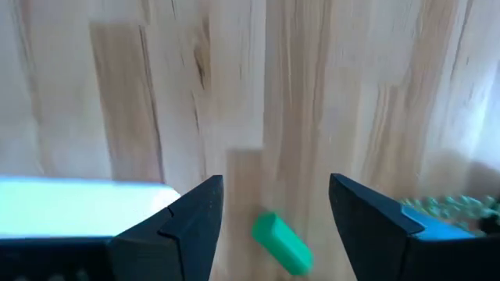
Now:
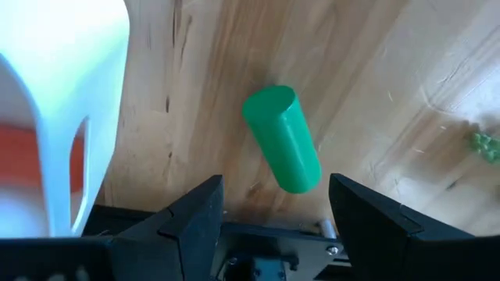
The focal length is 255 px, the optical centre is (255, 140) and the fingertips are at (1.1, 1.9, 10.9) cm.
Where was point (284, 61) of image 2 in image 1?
[267, 199]
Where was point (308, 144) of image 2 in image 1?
[297, 242]
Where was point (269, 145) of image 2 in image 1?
[273, 250]
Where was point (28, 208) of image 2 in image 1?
out of view
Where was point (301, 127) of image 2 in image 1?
[288, 233]
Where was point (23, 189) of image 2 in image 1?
out of view
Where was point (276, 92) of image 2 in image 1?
[267, 217]
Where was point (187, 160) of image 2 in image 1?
[227, 274]
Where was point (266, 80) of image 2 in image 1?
[261, 211]
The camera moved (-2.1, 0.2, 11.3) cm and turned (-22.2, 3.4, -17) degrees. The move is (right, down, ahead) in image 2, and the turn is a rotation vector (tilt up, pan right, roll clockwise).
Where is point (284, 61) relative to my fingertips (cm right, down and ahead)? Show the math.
Match in image 1: (267, 199)
Lens distortion: small
With the camera's turn undone = (267, 199) rotated by (22.2, -3.4, 17) degrees = (249, 99)
Parallax in y = 99 − 61 = 38 px
Pixels from centre = 99 − 140 = -41 px
Depth = (focal length × move down − pixels from centre × move ahead) ÷ parallax = (255 × 0.2 − (-41) × 11.3) ÷ 38 = (51 − (-463.3)) ÷ 38 = 514.3 ÷ 38 = 13.5 cm
Right of the camera = (x − centre x) × depth ÷ focal length = (284 − 255) × 13.5 ÷ 255 = 1.5 cm
Down from the camera = (y − centre y) × depth ÷ focal length = (61 − 140) × 13.5 ÷ 255 = -4.2 cm
From the fingertips = (right, down, depth) − fingertips = (1.5, -4.2, 13.5) − (1.1, 1.9, 10.9) = (0.4, -6.1, 2.6) cm
Between the fingers? no
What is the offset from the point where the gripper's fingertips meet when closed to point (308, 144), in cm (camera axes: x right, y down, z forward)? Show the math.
Match in image 1: (297, 242)
Lens distortion: small
With the camera's turn undone = (297, 242) rotated by (22.2, -3.4, 17) degrees = (264, 144)
Parallax in x = 264 − 308 = -44 px
Pixels from centre = 264 − 255 = 9 px
Depth = (focal length × move right − pixels from centre × move ahead) ÷ parallax = (255 × (-2.1) − 9 × 11.3) ÷ (-44) = (-535.5 − 101.7) ÷ (-44) = -637.2 ÷ (-44) = 14.5 cm
Right of the camera = (x − centre x) × depth ÷ focal length = (308 − 255) × 14.5 ÷ 255 = 3.0 cm
Down from the camera = (y − centre y) × depth ÷ focal length = (144 − 140) × 14.5 ÷ 255 = 0.2 cm
From the fingertips = (right, down, depth) − fingertips = (3.0, 0.2, 14.5) − (1.1, 1.9, 10.9) = (1.9, -1.7, 3.6) cm
Between the fingers? no
